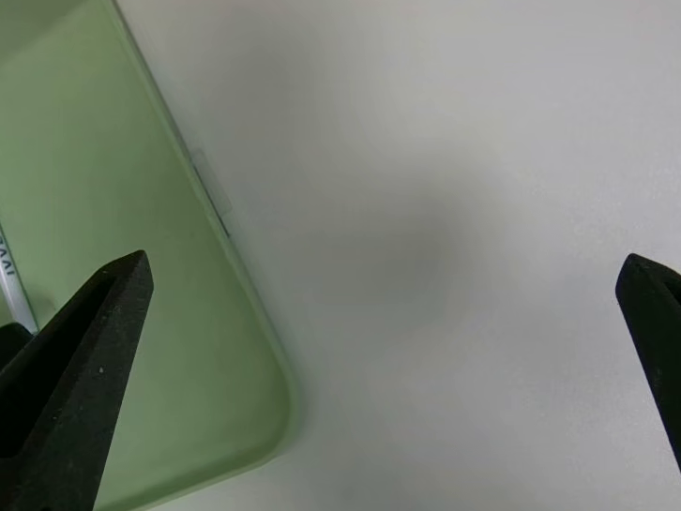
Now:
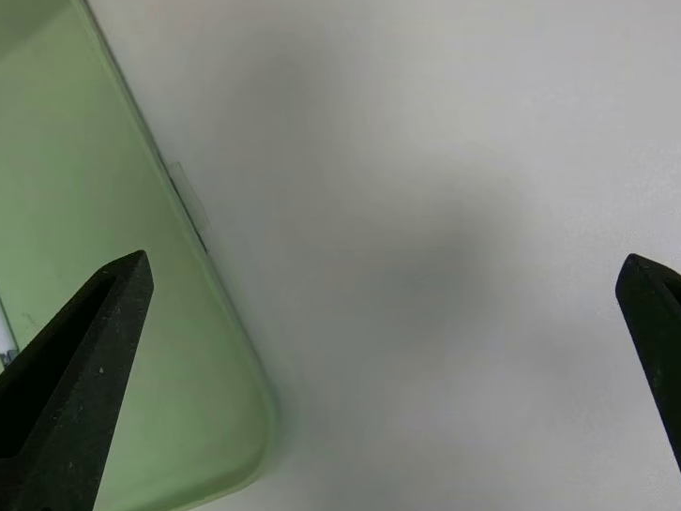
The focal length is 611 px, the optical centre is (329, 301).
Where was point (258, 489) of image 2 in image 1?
[276, 466]
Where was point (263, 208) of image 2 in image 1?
[283, 194]
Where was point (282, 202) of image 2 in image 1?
[303, 188]
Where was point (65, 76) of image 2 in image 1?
[88, 65]
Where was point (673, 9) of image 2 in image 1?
[678, 6]
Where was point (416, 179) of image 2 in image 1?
[432, 166]
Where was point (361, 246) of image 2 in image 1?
[379, 230]
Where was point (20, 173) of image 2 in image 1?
[42, 160]
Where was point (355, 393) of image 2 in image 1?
[371, 372]
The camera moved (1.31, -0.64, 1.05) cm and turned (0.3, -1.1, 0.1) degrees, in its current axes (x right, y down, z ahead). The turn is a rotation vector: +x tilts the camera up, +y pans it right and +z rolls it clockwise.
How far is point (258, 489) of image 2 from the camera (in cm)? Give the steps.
Match in image 1: (276, 466)
Lens distortion: small
Corrected for the turn = (276, 466) rotated by (-0.3, 1.1, -0.1) degrees = (288, 469)
Parallax in x = 288 − 258 = 30 px
Pixels from centre = 288 − 329 = -41 px
Depth = (focal length × move right − pixels from centre × move ahead) / parallax = (611 × 1.31 − (-41) × 1.05) / 30 = (800.41 − (-43.05)) / 30 = 843.46 / 30 = 28.1 cm
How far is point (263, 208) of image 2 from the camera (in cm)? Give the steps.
Match in image 1: (283, 194)
Lens distortion: small
Corrected for the turn = (283, 194) rotated by (-0.3, 1.1, -0.1) degrees = (295, 197)
Parallax in x = 295 − 263 = 32 px
Pixels from centre = 295 − 329 = -34 px
Depth = (focal length × move right − pixels from centre × move ahead) / parallax = (611 × 1.31 − (-34) × 1.05) / 32 = (800.41 − (-35.7)) / 32 = 836.11 / 32 = 26.1 cm
